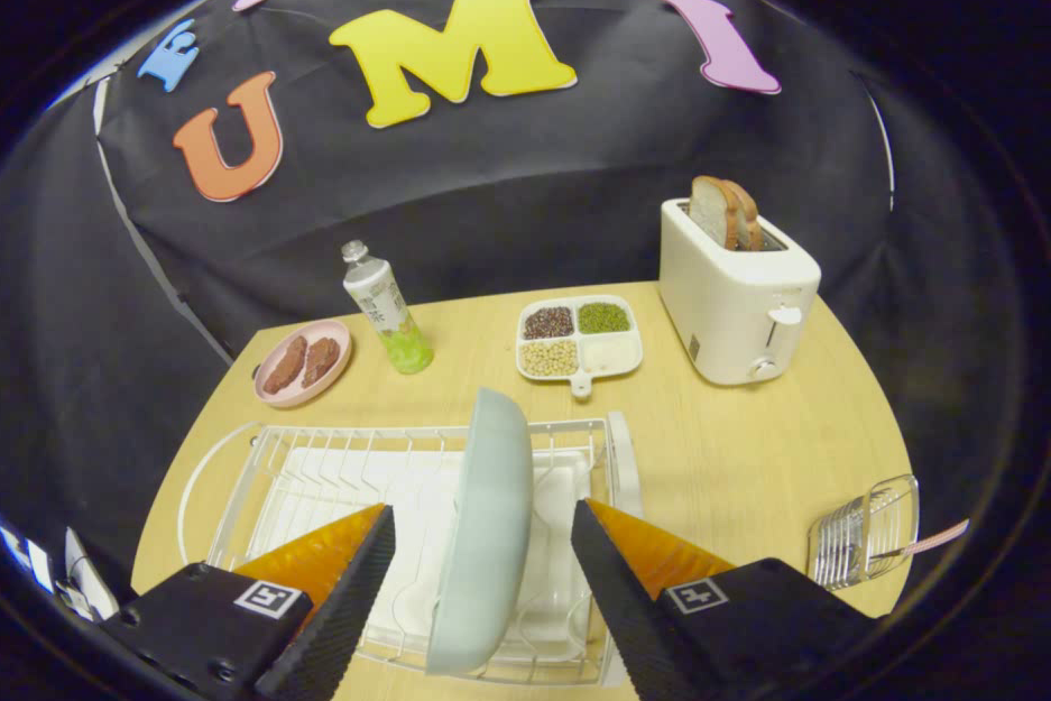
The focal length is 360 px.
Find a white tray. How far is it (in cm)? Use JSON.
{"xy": [579, 339], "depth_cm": 47.5}
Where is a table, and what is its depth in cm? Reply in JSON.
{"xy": [746, 459], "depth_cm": 30.0}
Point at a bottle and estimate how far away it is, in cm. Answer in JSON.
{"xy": [387, 307], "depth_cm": 42.4}
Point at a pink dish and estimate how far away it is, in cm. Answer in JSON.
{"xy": [305, 361], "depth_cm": 57.5}
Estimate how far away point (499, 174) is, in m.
0.501
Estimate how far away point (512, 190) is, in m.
0.521
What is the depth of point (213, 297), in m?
0.733
